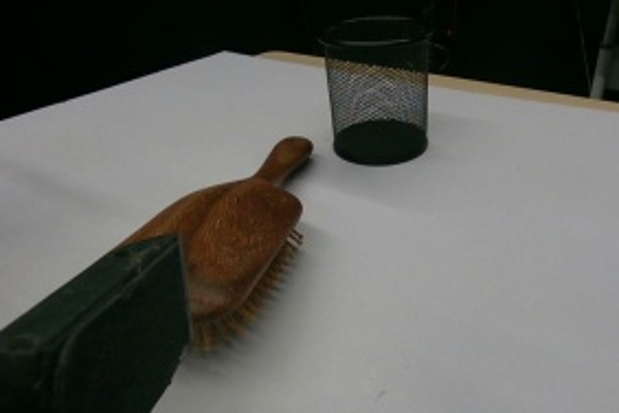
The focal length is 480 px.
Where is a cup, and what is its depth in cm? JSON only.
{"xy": [378, 88], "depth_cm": 35.4}
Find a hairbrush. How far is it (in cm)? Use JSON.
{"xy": [231, 238], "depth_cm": 23.1}
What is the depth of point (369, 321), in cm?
24.5
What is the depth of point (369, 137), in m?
0.377
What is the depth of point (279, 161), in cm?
35.1
